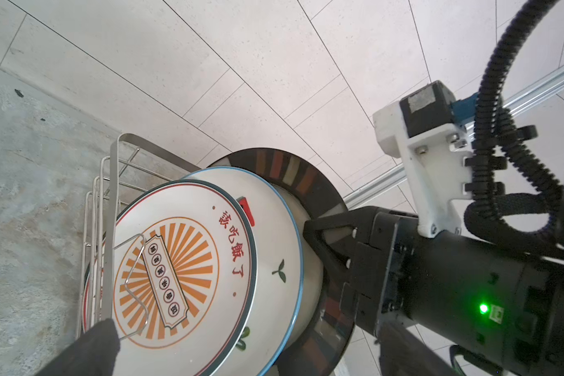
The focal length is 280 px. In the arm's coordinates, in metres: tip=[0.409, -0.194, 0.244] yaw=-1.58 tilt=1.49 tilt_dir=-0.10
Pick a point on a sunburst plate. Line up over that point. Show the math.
Sunburst plate: at (163, 269)
Going straight down, the gripper lands: below the image
Gap right in the image ≈ 0.040 m
Gap up in the image ≈ 0.127 m
Image right, in the arm's axes = (cos(yaw), sin(yaw)) = (cos(-1.58), sin(-1.58)) = (-0.009, -1.000)
Image up, in the arm's axes = (-sin(yaw), cos(yaw)) = (1.000, -0.009)
Move = gap right * image right + gap up * image up = 0.040 * (-0.009, -1.000) + 0.127 * (1.000, -0.009) = (0.127, -0.041) m
New position = tip + move = (0.409, -0.194) + (0.127, -0.041) = (0.536, -0.235) m
Length of the move = sqrt(0.127^2 + (-0.041)^2) = 0.133 m
Already lined up (within 0.02 m)? 0.133 >= 0.02, so no
